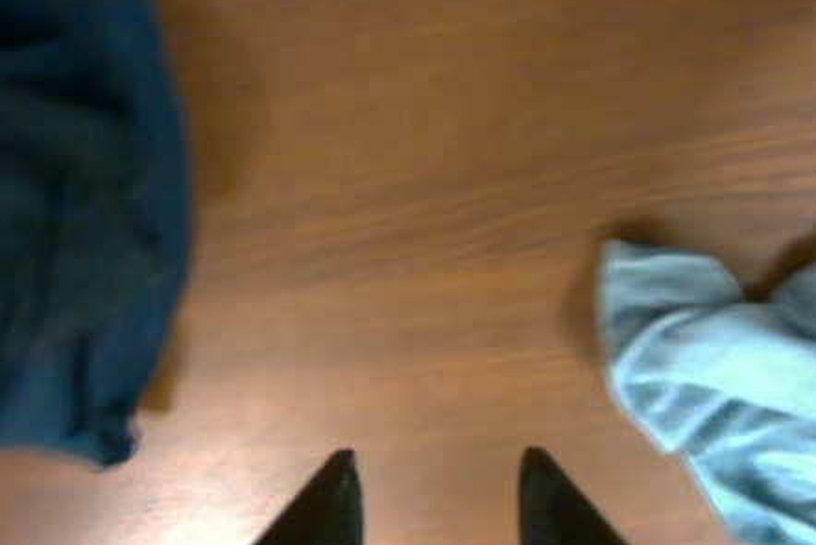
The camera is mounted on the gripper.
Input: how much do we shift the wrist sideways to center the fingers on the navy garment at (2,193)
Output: It comes to 18.9 cm to the left.
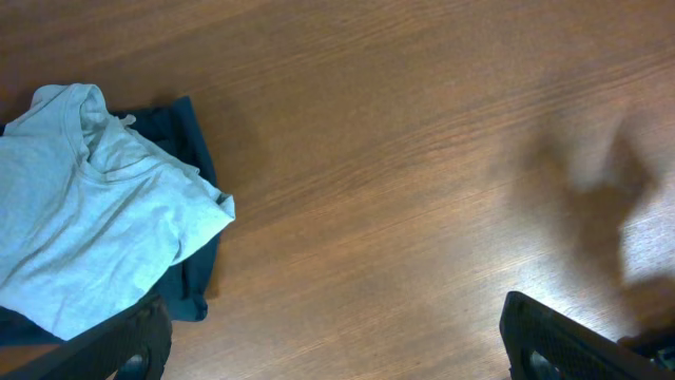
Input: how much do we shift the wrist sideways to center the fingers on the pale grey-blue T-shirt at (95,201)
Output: It comes to 24.2 cm to the left.
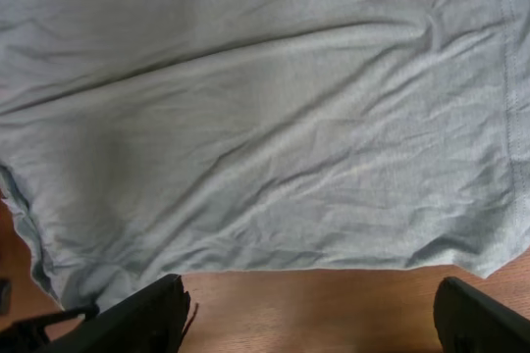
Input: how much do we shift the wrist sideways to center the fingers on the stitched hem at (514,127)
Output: It comes to 15.4 cm to the right.
